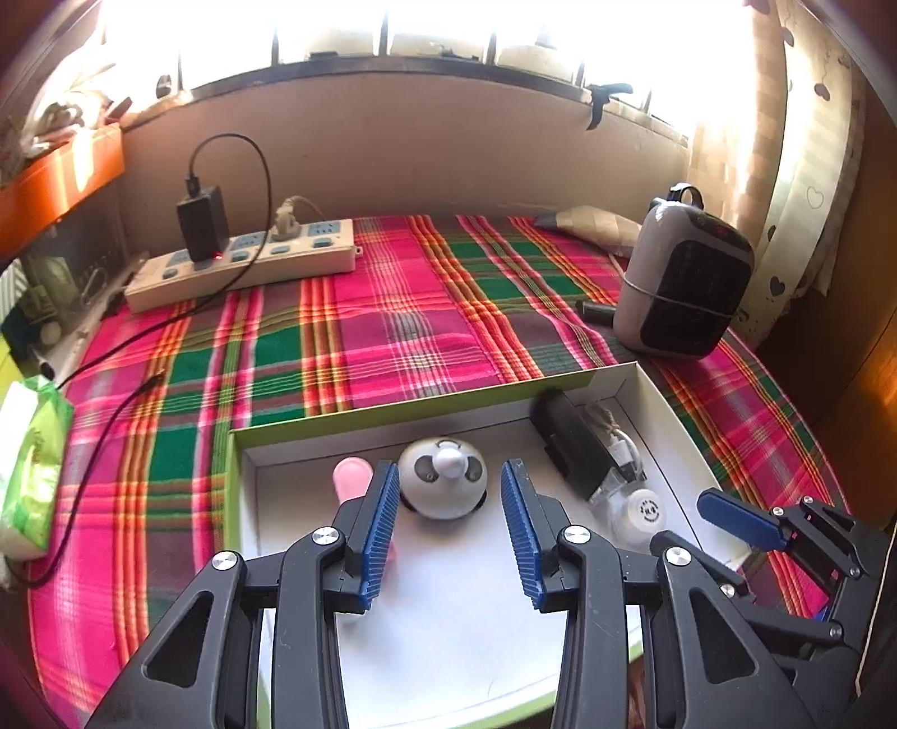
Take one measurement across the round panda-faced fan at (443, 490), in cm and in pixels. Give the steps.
Physical span ≈ 4.0 cm
Edges: (441, 437), (445, 520)
Span in the image = √((445 - 441)² + (520 - 437)²) = 83 px
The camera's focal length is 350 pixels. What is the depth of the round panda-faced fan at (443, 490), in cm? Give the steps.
Depth = focal length · physical span / span in the image = 350 · 4.0 / 83 = 16.9 cm
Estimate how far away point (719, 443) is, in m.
0.210
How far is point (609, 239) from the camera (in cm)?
39.1
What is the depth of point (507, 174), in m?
0.422
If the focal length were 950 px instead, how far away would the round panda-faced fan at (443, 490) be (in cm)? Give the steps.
Depth = focal length · physical span / span in the image = 950 · 4.0 / 83 = 45.8 cm
